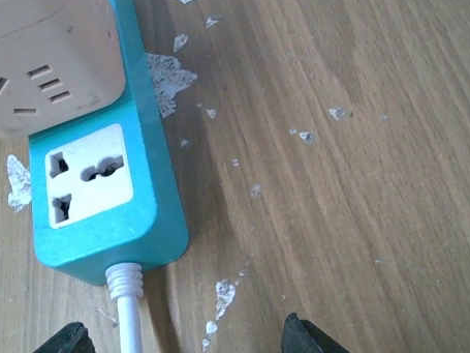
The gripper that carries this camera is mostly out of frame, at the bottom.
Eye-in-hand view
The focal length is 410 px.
| gap fingertips the turquoise plastic power strip near x=108, y=189 | 7cm |
